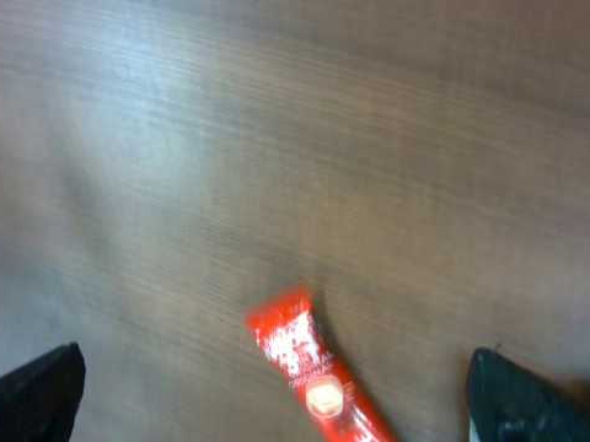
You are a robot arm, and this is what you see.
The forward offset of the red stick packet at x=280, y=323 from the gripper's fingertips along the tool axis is 8.4 cm.
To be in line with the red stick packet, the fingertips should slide 0.2 cm right.
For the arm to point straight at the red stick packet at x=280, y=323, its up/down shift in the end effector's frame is 5.6 cm down.
